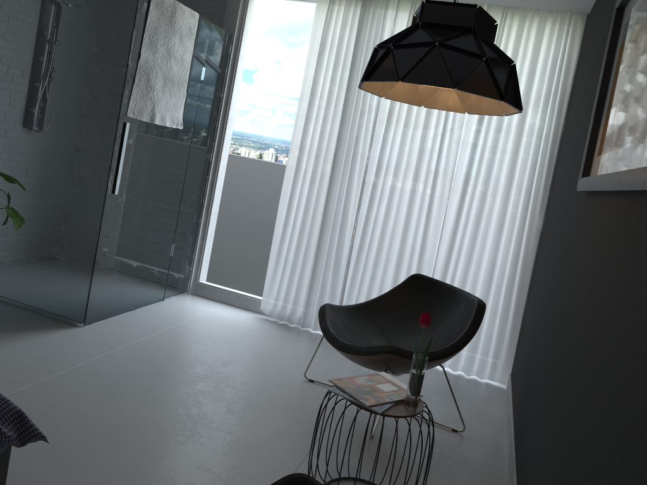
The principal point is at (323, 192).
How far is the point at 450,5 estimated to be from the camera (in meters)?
1.92

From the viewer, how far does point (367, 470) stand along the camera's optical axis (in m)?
2.40

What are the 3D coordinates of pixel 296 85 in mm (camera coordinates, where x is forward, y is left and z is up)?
(4314, 212, 829)

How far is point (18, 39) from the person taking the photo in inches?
140

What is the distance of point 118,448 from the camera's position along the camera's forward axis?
7.25ft

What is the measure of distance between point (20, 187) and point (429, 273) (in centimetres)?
275

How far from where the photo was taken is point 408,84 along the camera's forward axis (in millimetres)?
2298

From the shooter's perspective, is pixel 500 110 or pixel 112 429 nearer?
pixel 500 110

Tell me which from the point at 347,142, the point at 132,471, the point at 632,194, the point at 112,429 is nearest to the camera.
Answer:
the point at 632,194

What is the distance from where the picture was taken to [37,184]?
138 inches

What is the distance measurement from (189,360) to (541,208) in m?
2.41

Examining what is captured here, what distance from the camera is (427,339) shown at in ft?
10.4

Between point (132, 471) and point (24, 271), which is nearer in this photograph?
point (132, 471)

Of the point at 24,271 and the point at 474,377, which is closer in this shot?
the point at 24,271

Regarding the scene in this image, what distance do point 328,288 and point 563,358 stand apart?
2407 mm

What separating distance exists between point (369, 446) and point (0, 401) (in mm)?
1696

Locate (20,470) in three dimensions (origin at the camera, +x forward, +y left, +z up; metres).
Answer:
(1.96, 1.07, -0.98)

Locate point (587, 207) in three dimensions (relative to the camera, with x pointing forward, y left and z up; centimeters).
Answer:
(198, -94, -5)

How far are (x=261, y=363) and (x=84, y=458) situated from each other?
1.36 meters

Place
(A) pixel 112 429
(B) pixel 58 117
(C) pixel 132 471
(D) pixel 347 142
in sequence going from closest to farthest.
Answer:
(C) pixel 132 471 → (A) pixel 112 429 → (B) pixel 58 117 → (D) pixel 347 142

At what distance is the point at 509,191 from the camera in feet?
12.1

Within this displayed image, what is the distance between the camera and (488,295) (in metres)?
3.74

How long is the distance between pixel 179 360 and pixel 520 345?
205cm
